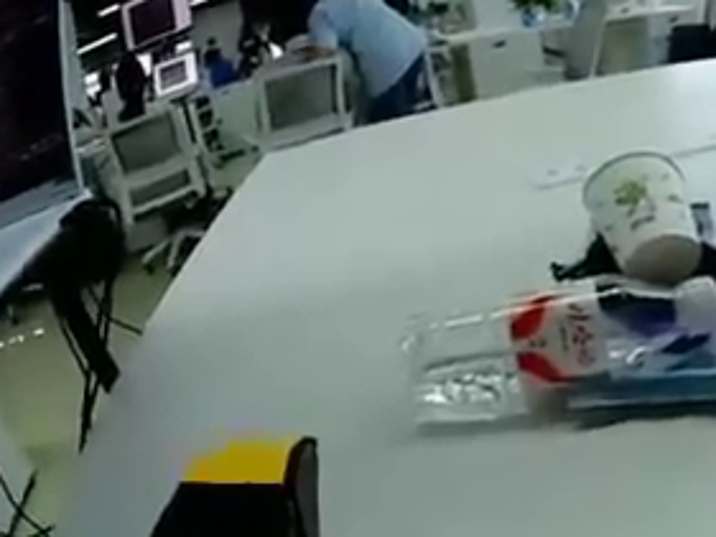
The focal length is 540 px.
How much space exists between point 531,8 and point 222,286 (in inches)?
139.01

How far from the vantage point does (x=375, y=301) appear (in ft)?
1.474

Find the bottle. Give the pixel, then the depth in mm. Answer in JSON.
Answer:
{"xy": [551, 349], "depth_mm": 257}

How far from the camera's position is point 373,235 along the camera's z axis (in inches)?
22.86

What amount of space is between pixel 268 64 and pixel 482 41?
1.364 m

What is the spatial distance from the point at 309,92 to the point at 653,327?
8.191 feet

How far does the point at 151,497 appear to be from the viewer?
31.5 centimetres

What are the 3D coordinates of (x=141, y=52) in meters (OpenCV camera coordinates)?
(-1.568, -1.317, 3.223)

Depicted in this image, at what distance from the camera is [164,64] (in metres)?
3.313

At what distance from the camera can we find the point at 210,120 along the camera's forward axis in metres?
4.610

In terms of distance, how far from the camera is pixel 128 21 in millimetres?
3159

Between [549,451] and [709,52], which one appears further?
[709,52]

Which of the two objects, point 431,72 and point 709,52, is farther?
point 431,72

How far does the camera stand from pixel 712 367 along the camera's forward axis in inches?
9.24

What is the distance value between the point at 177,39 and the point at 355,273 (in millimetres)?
3336

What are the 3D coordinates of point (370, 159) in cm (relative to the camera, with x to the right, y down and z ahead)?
(1.8, -17.7, 88.0)

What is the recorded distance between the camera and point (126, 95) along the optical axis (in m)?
2.646

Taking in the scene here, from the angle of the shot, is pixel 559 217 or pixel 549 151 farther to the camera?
pixel 549 151
